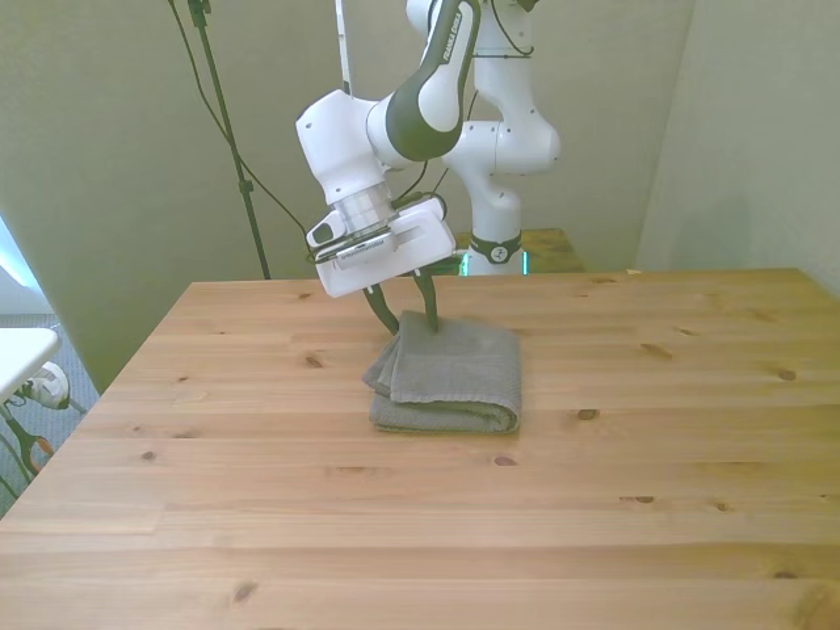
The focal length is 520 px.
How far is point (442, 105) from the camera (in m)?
0.626
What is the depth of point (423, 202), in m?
0.695
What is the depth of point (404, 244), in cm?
70.7
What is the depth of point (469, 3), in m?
0.687
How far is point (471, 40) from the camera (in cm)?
67.8
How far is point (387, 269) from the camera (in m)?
0.724
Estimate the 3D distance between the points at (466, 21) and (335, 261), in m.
0.363
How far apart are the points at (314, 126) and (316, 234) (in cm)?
14.0
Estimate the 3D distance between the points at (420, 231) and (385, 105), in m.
0.165
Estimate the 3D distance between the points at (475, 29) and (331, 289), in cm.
40.2
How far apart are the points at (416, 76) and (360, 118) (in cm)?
10.1
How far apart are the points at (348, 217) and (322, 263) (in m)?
0.089
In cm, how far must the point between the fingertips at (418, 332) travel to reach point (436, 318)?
4.3
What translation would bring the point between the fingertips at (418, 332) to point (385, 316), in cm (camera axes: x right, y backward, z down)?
-4.8, 1.2, -2.3
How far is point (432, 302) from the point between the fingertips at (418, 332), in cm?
5.9
